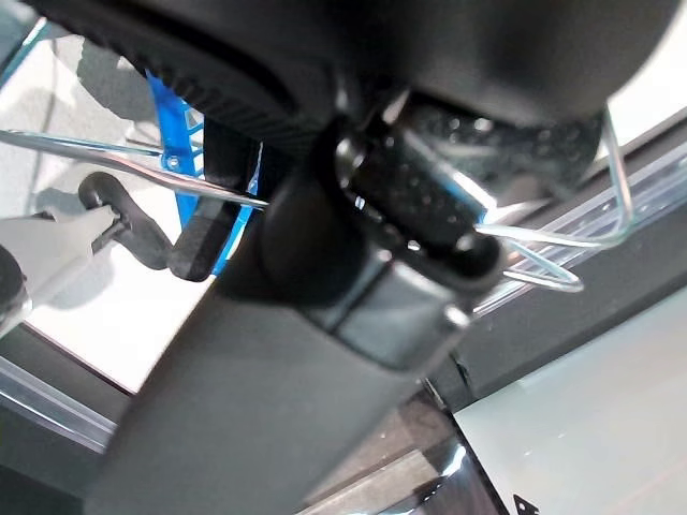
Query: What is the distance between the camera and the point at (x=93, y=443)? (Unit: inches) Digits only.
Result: 21.1
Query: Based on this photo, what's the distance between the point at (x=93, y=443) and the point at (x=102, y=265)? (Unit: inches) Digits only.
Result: 11.9
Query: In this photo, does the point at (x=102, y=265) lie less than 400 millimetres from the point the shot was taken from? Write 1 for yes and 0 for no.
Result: 0
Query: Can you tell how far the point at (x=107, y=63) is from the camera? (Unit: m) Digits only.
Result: 0.398
